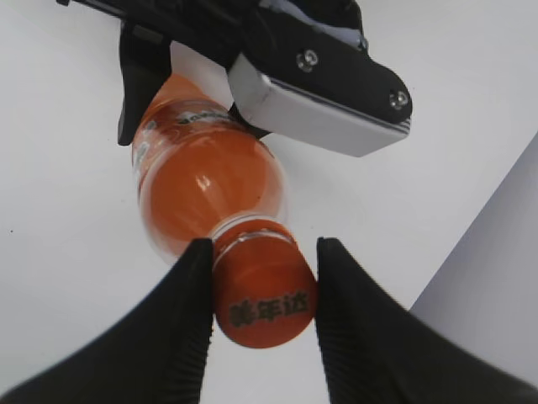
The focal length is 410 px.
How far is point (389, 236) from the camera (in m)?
0.447
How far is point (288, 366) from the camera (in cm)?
45.7
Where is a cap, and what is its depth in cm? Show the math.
Location: (264, 281)
Edge pixels: (265, 225), (265, 347)
Size in the image = 347 - 225 = 122 px
True size ≈ 3.3 cm
Distance = focal length * true size / size in the image = 410 * 3.3 / 122 = 11.1 cm
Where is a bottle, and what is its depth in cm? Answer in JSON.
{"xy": [210, 181], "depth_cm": 15.2}
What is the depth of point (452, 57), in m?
0.403
